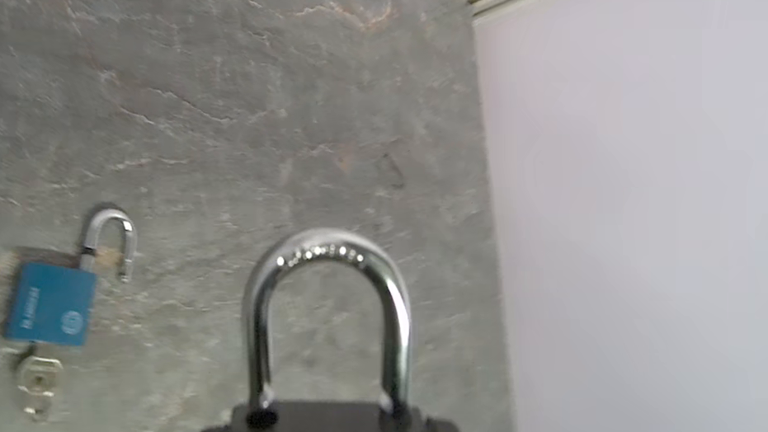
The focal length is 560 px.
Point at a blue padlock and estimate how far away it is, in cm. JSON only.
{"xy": [50, 313], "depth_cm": 27.2}
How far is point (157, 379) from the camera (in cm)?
32.1
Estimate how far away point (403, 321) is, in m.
0.097
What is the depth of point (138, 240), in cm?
33.1
